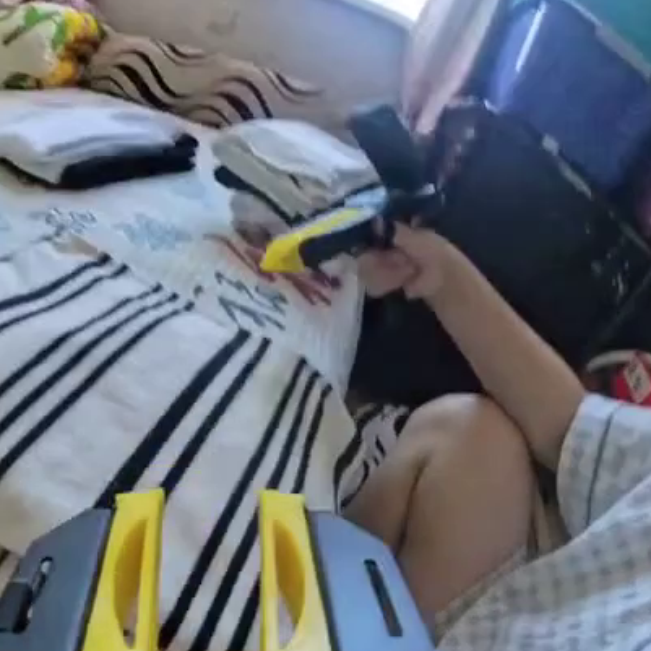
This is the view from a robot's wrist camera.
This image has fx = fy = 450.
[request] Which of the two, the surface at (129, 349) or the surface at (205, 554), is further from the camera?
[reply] The surface at (129, 349), it's more distant.
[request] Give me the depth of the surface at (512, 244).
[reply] 113.4 centimeters.
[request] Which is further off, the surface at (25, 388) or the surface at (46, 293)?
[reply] The surface at (46, 293) is farther.
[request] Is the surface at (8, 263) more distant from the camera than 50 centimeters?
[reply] No.
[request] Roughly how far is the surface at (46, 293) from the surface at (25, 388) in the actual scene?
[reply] Approximately 11.6 centimeters.
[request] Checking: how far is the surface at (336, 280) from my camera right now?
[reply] The depth is 71.3 centimeters.
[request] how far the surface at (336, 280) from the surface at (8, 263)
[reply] Looks like 47.3 centimeters.
